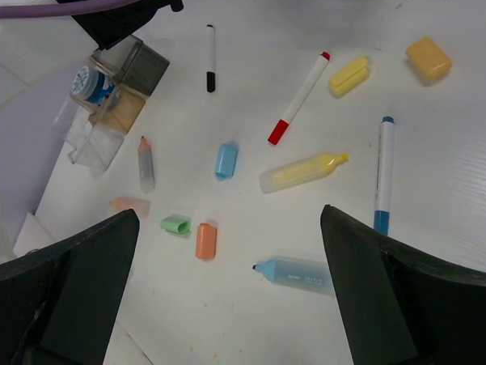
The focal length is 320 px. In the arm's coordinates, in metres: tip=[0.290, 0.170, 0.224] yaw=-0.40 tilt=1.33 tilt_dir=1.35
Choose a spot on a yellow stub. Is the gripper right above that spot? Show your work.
Yellow stub: at (433, 65)
Going straight down, the gripper lands at: (359, 259)
Offset right in the picture ≈ 0.098 m
Offset up in the picture ≈ 0.158 m
Picture right, in the arm's axes = (cos(yaw), sin(yaw)) = (cos(-0.40), sin(-0.40)) = (0.921, -0.389)
Picture up, in the arm's axes = (-sin(yaw), cos(yaw)) = (0.389, 0.921)
Move = offset right * picture right + offset up * picture up = 0.098 * (0.921, -0.389) + 0.158 * (0.389, 0.921) = (0.152, 0.107) m
New position = tip + move = (0.290, 0.170) + (0.152, 0.107) = (0.442, 0.277) m
Distance to move = sqrt(0.152^2 + 0.107^2) = 0.186 m
Lined up (within 0.02 m)? 0.186 >= 0.02, so no
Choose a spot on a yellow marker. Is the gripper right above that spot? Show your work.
Yellow marker: at (354, 74)
Going straight down, the gripper lands at: (359, 259)
Offset right in the picture ≈ 0.030 m
Offset up in the picture ≈ 0.183 m
Picture right, in the arm's axes = (cos(yaw), sin(yaw)) = (cos(-0.40), sin(-0.40)) = (0.921, -0.389)
Picture up, in the arm's axes = (-sin(yaw), cos(yaw)) = (0.389, 0.921)
Move = offset right * picture right + offset up * picture up = 0.030 * (0.921, -0.389) + 0.183 * (0.389, 0.921) = (0.099, 0.157) m
New position = tip + move = (0.290, 0.170) + (0.099, 0.157) = (0.389, 0.327) m
Distance to move = sqrt(0.099^2 + 0.157^2) = 0.186 m
Lined up (within 0.02 m)? 0.186 >= 0.02, so no
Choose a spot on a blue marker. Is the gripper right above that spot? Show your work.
Blue marker: at (386, 138)
Going straight down, the gripper lands at: (359, 259)
Offset right in the picture ≈ 0.046 m
Offset up in the picture ≈ 0.107 m
Picture right, in the arm's axes = (cos(yaw), sin(yaw)) = (cos(-0.40), sin(-0.40)) = (0.921, -0.389)
Picture up, in the arm's axes = (-sin(yaw), cos(yaw)) = (0.389, 0.921)
Move = offset right * picture right + offset up * picture up = 0.046 * (0.921, -0.389) + 0.107 * (0.389, 0.921) = (0.084, 0.081) m
New position = tip + move = (0.290, 0.170) + (0.084, 0.081) = (0.374, 0.251) m
Distance to move = sqrt(0.084^2 + 0.081^2) = 0.117 m
Lined up (within 0.02 m)? 0.117 >= 0.02, so no
